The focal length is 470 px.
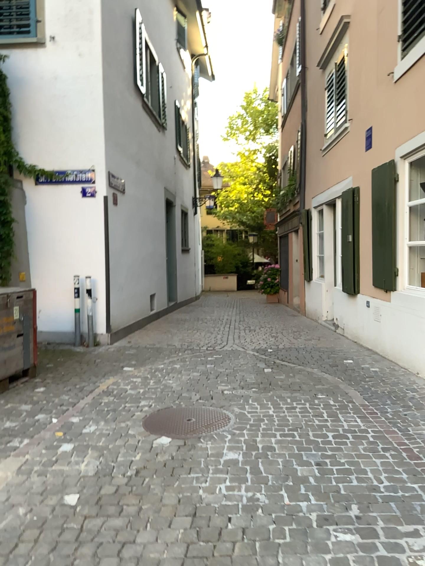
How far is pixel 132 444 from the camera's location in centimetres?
322

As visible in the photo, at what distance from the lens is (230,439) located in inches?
128

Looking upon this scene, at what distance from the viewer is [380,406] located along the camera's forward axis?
3916 mm

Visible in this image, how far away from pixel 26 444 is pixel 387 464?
2.37m

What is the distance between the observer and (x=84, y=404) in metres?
4.10

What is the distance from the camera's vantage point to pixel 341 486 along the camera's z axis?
254cm

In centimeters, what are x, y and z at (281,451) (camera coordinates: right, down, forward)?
(45, 112, 304)

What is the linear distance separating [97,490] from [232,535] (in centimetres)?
86

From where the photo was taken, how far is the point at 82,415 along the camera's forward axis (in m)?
3.83

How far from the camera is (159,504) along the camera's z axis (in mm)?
2439

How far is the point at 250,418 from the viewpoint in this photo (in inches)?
146

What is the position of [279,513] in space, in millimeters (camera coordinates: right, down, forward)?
(325, 1139, 2287)

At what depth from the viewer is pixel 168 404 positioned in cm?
407

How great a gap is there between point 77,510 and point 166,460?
68cm

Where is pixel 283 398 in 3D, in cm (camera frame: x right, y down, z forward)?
(64, 108, 422)
